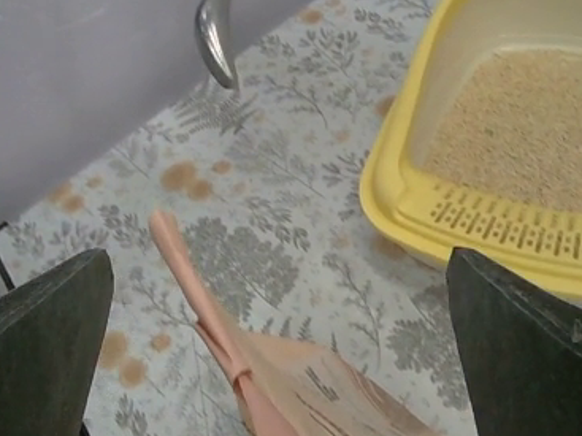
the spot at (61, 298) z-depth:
12 centimeters.
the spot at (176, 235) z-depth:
32 centimeters.
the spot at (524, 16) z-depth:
68 centimeters.
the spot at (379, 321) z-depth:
57 centimeters.
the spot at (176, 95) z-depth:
88 centimeters.
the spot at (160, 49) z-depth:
83 centimeters.
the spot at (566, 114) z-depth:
62 centimeters.
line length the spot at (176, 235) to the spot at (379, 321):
30 centimeters.
